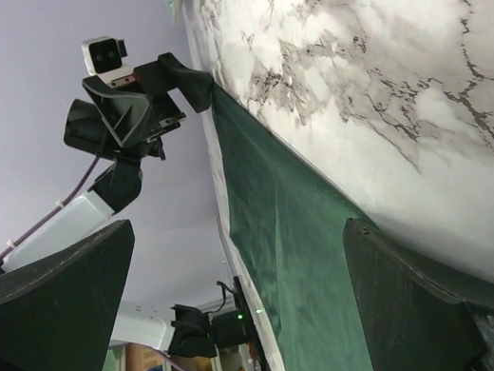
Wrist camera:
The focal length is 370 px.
1. Relative to the gripper, how far over to the left or right is the marble at pixel (396, 63)? Reply in plain English.
That's 5 cm to the right.
2. how far is the marble at pixel (396, 63) in front of gripper along the direction its pointing
Reply in plain English.
About 1 cm.
